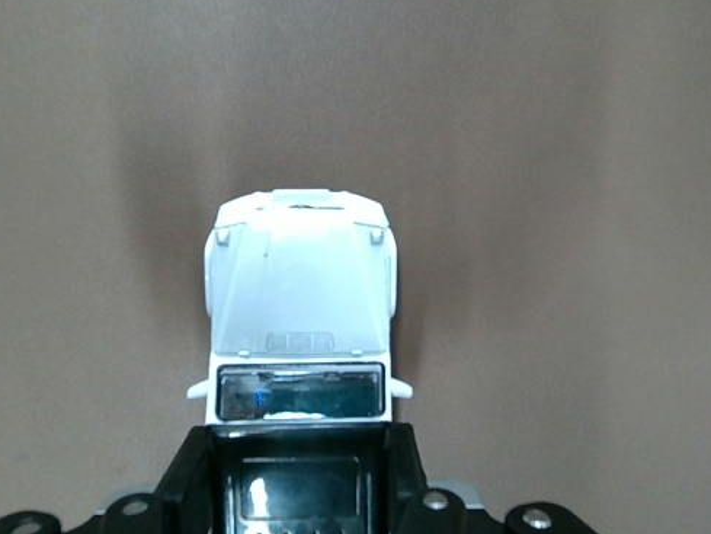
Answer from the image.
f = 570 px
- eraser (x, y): no eraser in this image
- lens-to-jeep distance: 15 centimetres
